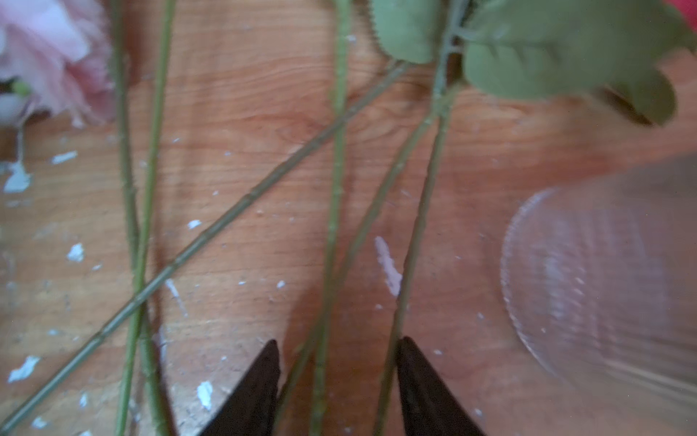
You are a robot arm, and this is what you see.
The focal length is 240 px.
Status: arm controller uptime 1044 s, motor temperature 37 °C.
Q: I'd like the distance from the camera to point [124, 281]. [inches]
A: 4.2
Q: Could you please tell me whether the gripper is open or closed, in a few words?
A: It is open.
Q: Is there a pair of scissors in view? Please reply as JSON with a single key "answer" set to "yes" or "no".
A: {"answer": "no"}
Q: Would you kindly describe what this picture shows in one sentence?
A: Two dark gripper fingers reach towards several green flower stems on a paint-flecked wooden surface, with a pink bloom at the upper left and a translucent container at the right.
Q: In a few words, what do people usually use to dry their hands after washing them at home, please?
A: A hand towel.
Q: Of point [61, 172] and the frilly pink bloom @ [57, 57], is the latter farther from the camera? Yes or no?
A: No.
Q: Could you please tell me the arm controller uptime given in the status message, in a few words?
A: 1044 s
